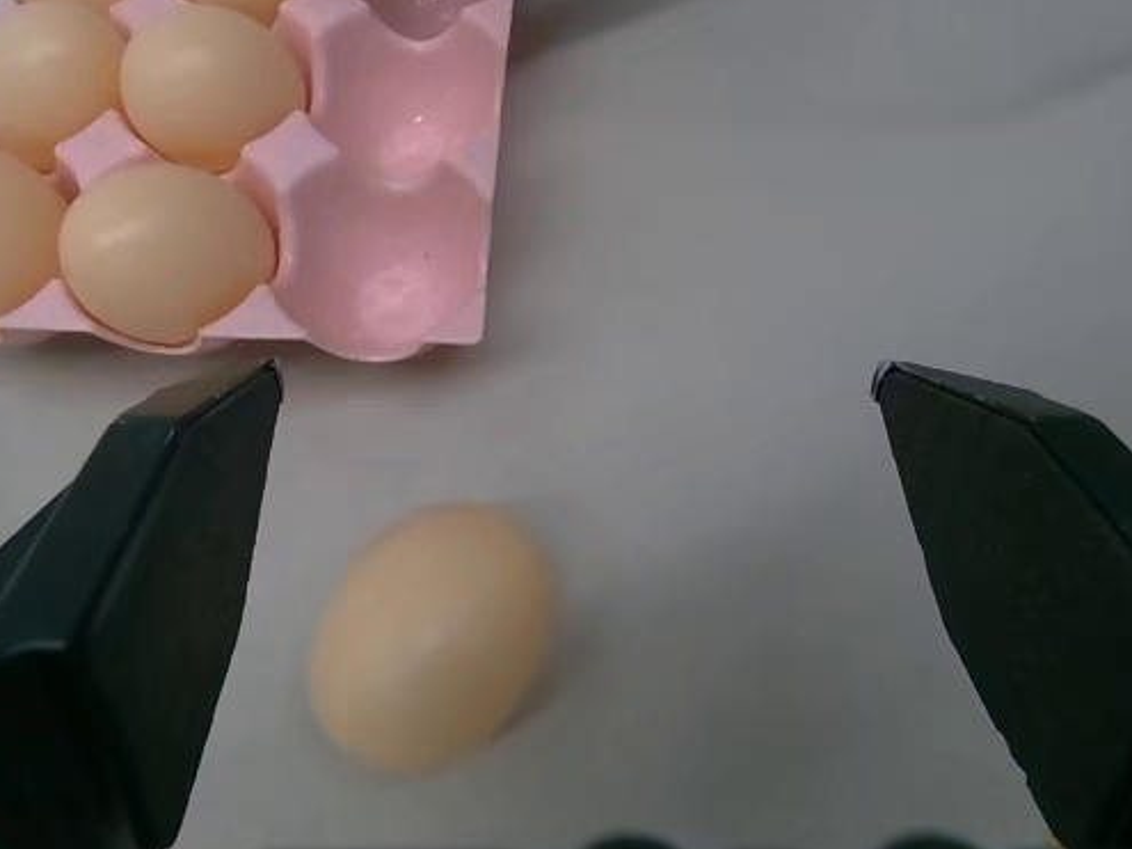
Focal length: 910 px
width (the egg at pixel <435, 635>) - 3.5 centimeters
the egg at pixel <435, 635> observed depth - 14.1 centimeters
